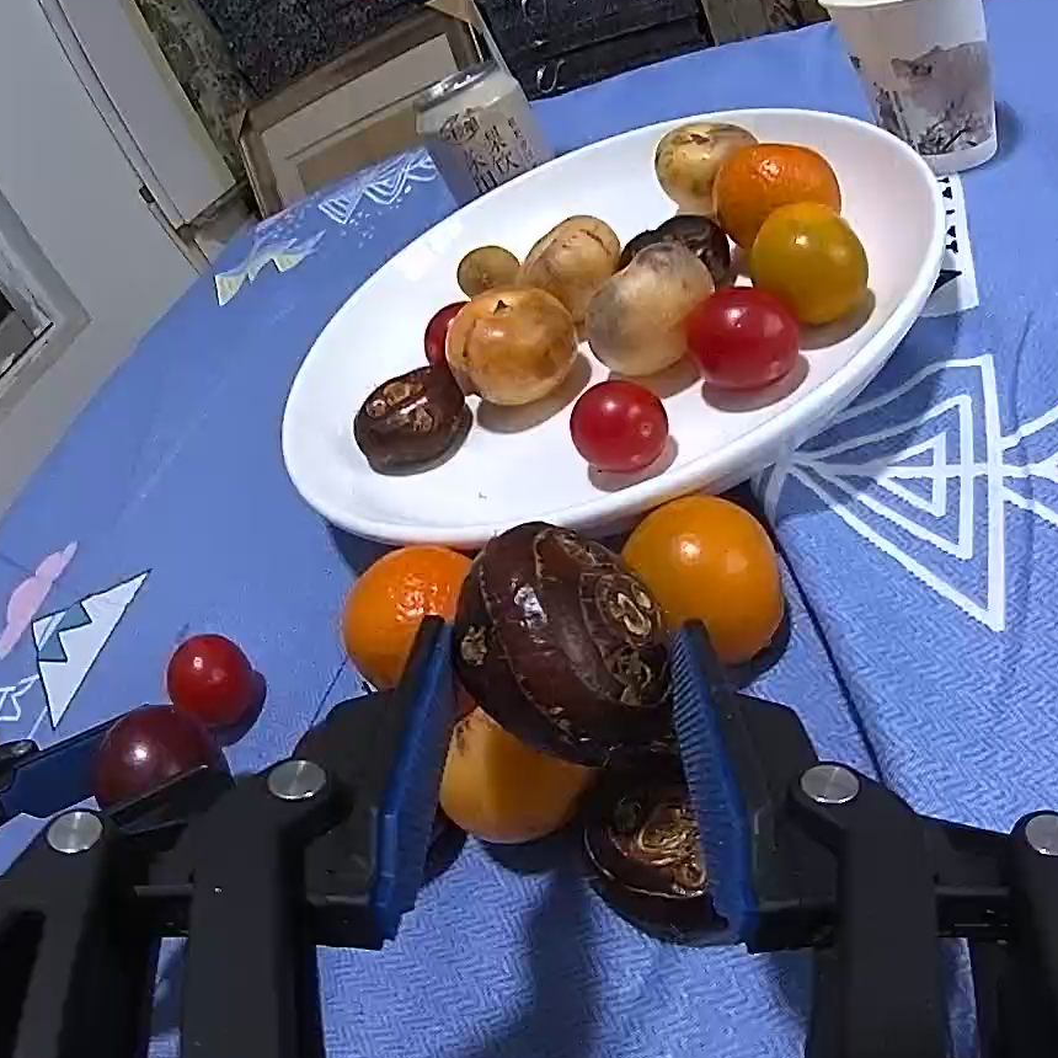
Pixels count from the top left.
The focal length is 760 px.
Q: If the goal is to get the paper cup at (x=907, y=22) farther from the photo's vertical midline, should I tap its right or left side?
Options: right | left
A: left
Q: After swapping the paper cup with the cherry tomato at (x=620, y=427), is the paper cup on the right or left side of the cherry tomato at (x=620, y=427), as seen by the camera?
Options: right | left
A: left
